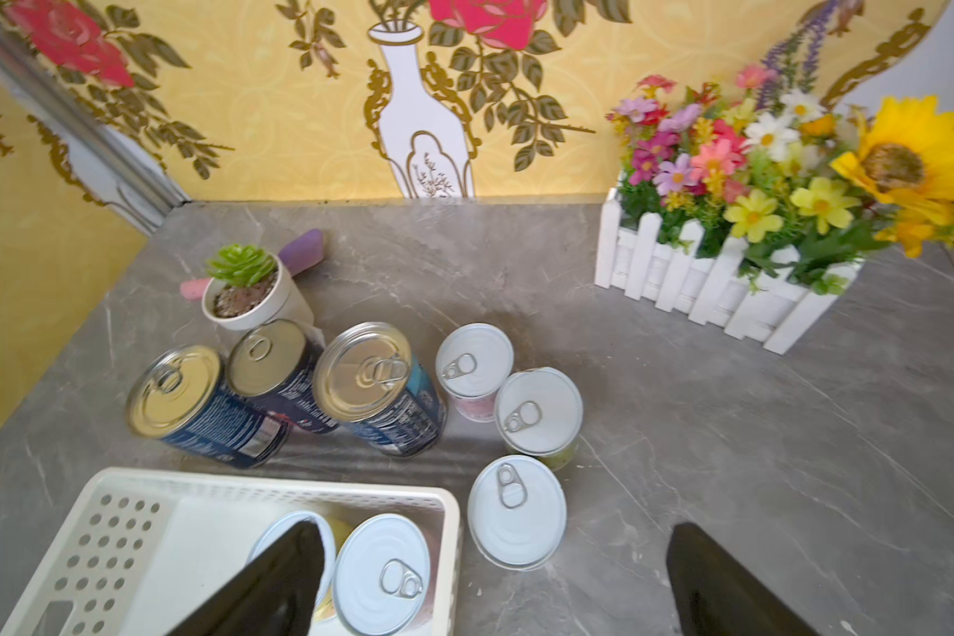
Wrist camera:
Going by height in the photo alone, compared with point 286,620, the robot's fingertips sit higher.
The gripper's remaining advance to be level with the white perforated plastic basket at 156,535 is 0.18m.
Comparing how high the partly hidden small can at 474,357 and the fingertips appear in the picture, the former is higher.
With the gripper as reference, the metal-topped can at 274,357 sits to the left.
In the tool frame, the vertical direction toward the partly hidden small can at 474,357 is down.
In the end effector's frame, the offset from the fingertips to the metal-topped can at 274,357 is 0.19m to the left, 0.08m down and 0.22m forward.
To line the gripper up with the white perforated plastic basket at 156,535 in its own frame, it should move 0.33m to the left and 0.24m down.
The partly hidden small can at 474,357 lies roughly 0.26m from the fingertips.
